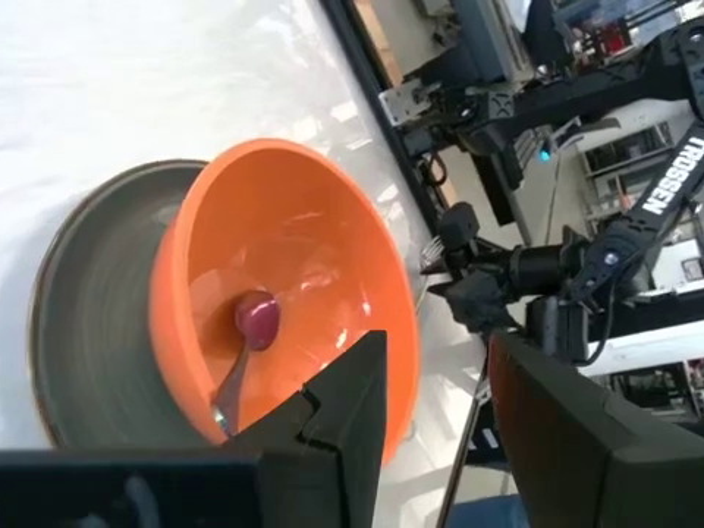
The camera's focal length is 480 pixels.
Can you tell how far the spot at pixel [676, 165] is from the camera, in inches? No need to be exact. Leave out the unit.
18
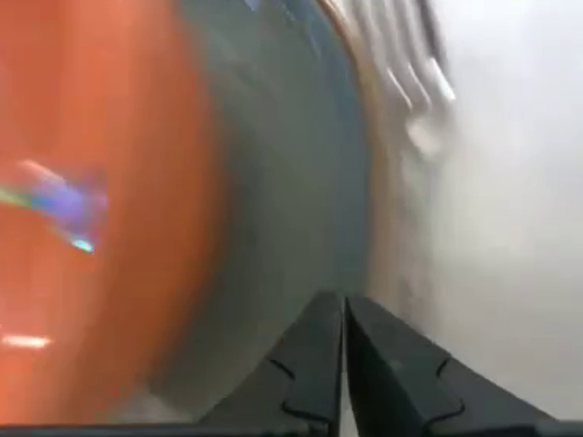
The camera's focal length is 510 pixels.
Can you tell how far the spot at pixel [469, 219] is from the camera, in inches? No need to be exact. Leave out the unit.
6
